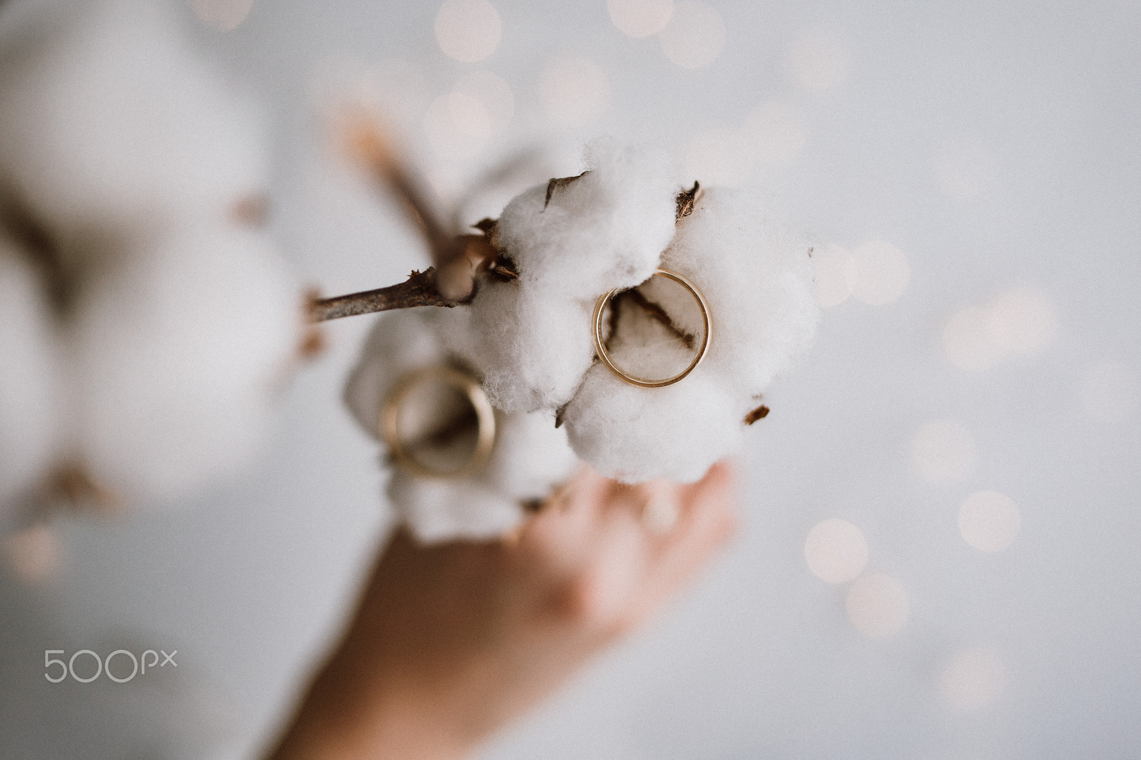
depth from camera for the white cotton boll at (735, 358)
12.8 centimeters
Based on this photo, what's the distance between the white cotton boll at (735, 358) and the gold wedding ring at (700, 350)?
0.7 centimeters
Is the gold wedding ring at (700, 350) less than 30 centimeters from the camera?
yes
